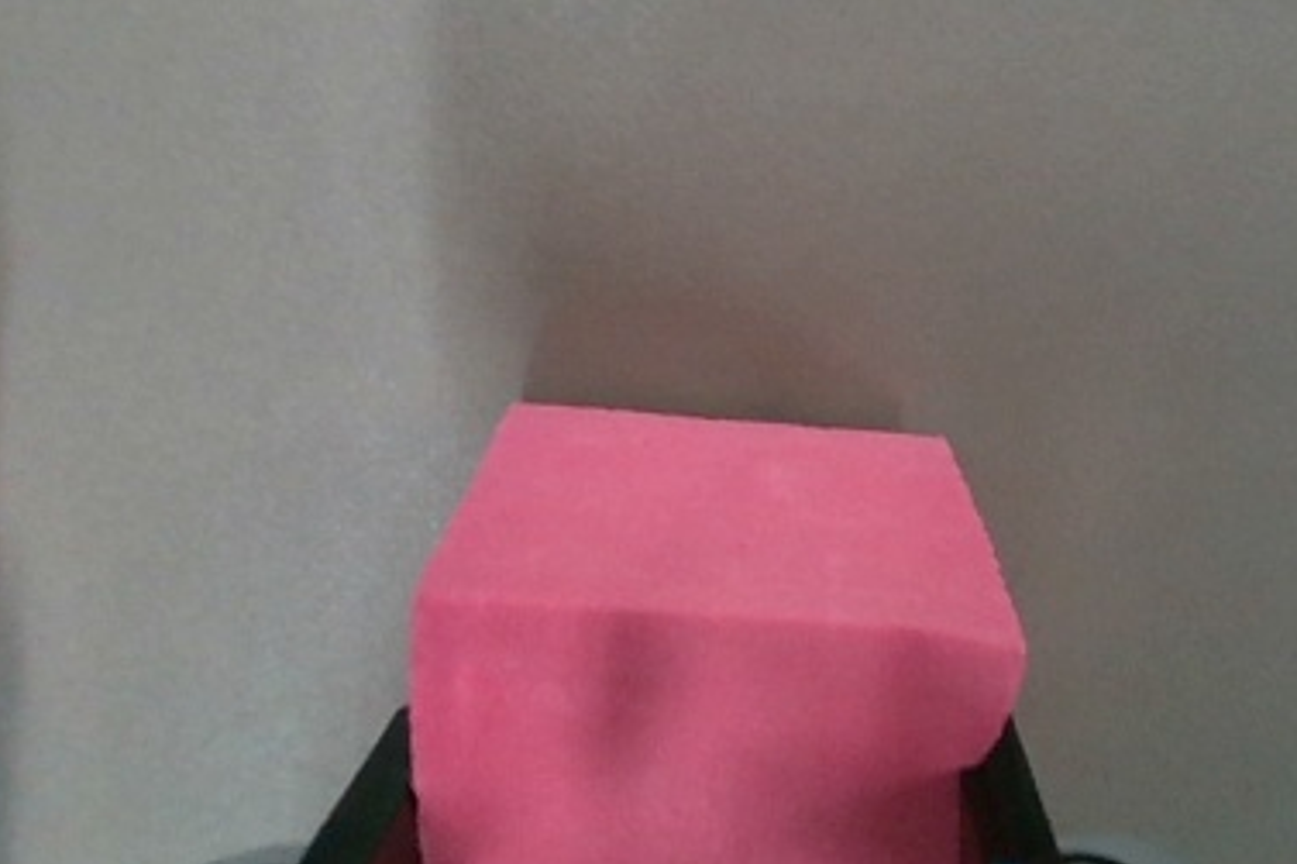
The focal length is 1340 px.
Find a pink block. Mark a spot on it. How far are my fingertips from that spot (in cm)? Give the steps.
Where the fingertips would meet: at (701, 759), depth: about 16.4 cm
Pink block: at (724, 648), depth: about 12.4 cm
Ahead = object depth - fingertip depth = 12.4 - 16.4 = -4.0 cm
Right of the fingertips: about 0.5 cm
Down from the fingertips: about -2.5 cm
Straight-line distance = sqrt(ahead^2 + right^2 + down^2) = sqrt((-4.0)^2 + 0.5^2 + (-2.5)^2) = 4.7 cm
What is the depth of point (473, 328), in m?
0.18
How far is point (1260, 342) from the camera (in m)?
0.19
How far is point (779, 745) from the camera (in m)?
0.13
